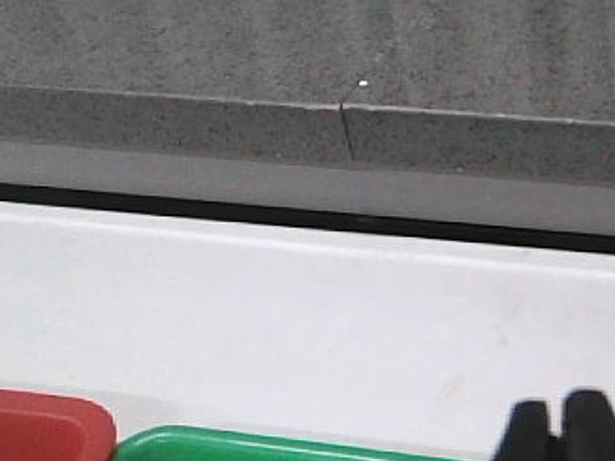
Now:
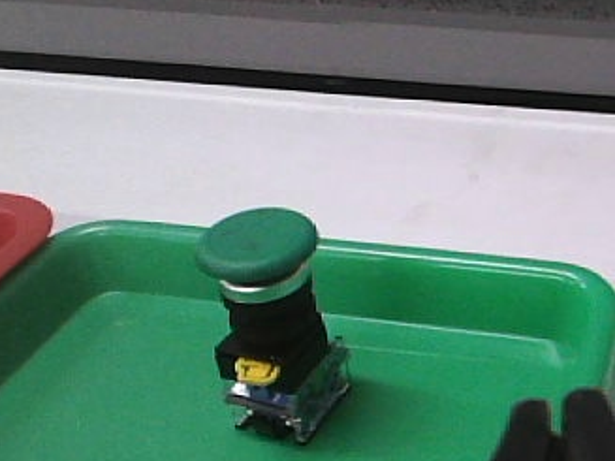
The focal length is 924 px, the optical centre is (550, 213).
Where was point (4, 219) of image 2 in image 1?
[69, 428]
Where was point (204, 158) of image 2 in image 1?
[246, 320]
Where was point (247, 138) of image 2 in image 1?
[286, 293]
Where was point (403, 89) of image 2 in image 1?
[431, 227]
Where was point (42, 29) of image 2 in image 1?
[84, 171]
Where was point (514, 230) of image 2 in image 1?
hidden
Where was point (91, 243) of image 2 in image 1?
[153, 450]
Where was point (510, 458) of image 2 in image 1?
on the gripper
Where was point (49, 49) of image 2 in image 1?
[92, 188]
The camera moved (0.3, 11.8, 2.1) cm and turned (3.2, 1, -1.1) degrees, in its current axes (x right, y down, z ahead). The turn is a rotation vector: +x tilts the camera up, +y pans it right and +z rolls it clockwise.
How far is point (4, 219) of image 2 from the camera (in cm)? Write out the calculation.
Match in image 1: (69, 428)
Lens distortion: too large to triangulate
Estimated depth ≈ 41.1 cm
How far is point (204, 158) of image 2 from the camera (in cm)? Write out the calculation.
Match in image 1: (246, 320)
Lens distortion: small
With the camera's turn undone = (246, 320) rotated by (-3.2, -1, 1.1) degrees = (223, 367)
Disparity in y = 367 − 158 = 209 px
Pixels from centre = 367 − 213 = 154 px
Depth = (focal length × move down − pixels from centre × move ahead) / disparity = (924 × 11.8 − 154 × 2.1) / 209 = (10903.2 − 323.4) / 209 = 10579.8 / 209 = 50.6 cm
